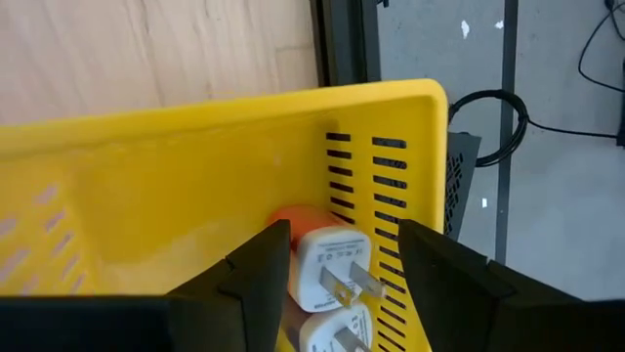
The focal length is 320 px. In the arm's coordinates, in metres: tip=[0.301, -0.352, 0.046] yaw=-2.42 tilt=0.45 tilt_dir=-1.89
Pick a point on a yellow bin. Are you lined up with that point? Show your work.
Yellow bin: pixel (196, 185)
Where the gripper would land: (337, 228)
Gap right in the image ~ -0.045 m
Gap up in the image ~ 0.013 m
Image right, in the arm's axes = (cos(yaw), sin(yaw)) = (cos(-2.42), sin(-2.42)) = (-0.751, -0.661)
Image up, in the arm's axes = (-sin(yaw), cos(yaw)) = (0.661, -0.751)
Move = gap right * image right + gap up * image up = -0.045 * (-0.751, -0.661) + 0.013 * (0.661, -0.751) = (0.042, 0.020) m
Target = tip + move = (0.301, -0.352) + (0.042, 0.020) = (0.343, -0.332) m
Distance to move = sqrt(0.042**2 + 0.020**2) = 0.047 m
Lined up (within 0.02 m)? 0.047 >= 0.02, so no
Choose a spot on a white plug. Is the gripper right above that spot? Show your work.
White plug: pixel (328, 264)
Where the gripper would land: (337, 228)
Gap right in the image ~ -0.004 m
Gap up in the image ~ -0.012 m
Image right, in the arm's axes = (cos(yaw), sin(yaw)) = (cos(-2.42), sin(-2.42)) = (-0.751, -0.661)
Image up, in the arm's axes = (-sin(yaw), cos(yaw)) = (0.661, -0.751)
Move = gap right * image right + gap up * image up = -0.004 * (-0.751, -0.661) + (-0.012) * (0.661, -0.751) = (-0.005, 0.012) m
Target = tip + move = (0.301, -0.352) + (-0.005, 0.012) = (0.296, -0.340) m
Distance to move = sqrt((-0.005)**2 + 0.012**2) = 0.013 m
Lined up (within 0.02 m)? 0.013 < 0.02, so yes
